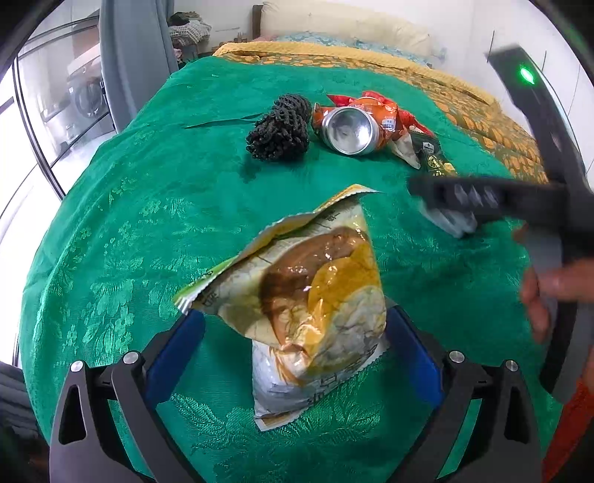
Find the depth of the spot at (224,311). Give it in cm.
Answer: 6.9 centimeters
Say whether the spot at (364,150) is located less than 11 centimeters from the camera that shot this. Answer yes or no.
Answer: no
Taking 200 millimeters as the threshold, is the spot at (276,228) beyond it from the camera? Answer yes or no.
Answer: no
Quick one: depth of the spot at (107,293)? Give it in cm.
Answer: 11.0 centimeters
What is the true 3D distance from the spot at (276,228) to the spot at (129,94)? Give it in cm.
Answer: 169.2 centimeters
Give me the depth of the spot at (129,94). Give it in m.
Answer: 0.917 meters
